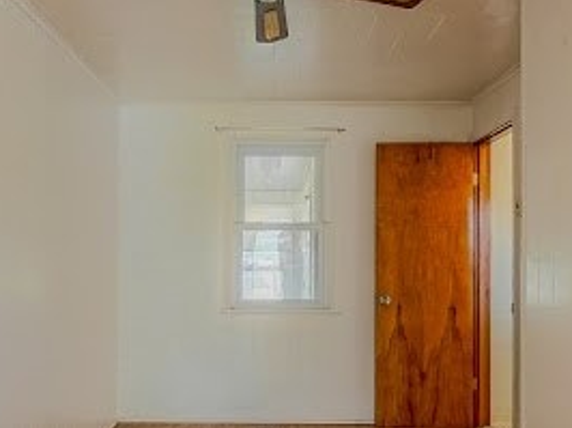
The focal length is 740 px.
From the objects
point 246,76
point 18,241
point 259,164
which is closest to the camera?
point 18,241

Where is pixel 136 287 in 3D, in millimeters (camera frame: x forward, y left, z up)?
(5778, 1144, -570)

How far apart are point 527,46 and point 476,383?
10.1ft

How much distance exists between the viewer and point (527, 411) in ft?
10.1

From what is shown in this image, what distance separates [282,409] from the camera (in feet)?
18.6

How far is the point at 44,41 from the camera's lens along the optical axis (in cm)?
393

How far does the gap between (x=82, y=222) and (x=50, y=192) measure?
0.72 meters

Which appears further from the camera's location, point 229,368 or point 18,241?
point 229,368

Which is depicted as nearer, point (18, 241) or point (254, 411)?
point (18, 241)

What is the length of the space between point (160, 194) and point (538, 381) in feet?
11.7

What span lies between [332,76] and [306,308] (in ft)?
5.98

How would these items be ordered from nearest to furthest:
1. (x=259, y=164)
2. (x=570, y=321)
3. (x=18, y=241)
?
(x=570, y=321) → (x=18, y=241) → (x=259, y=164)

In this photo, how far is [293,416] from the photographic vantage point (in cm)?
566

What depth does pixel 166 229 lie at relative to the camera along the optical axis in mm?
5799

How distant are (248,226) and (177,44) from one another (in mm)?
1922

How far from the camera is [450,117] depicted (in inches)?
227

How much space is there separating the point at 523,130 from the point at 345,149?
8.53ft

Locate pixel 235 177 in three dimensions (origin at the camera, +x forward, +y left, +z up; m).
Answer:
(5.81, 0.38, 0.28)

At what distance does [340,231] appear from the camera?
5.74 metres

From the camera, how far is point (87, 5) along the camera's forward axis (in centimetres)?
364

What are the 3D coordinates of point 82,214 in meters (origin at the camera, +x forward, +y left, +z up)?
(4.77, 1.27, -0.01)

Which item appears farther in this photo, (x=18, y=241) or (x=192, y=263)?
(x=192, y=263)

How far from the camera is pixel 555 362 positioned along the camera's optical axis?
278 cm
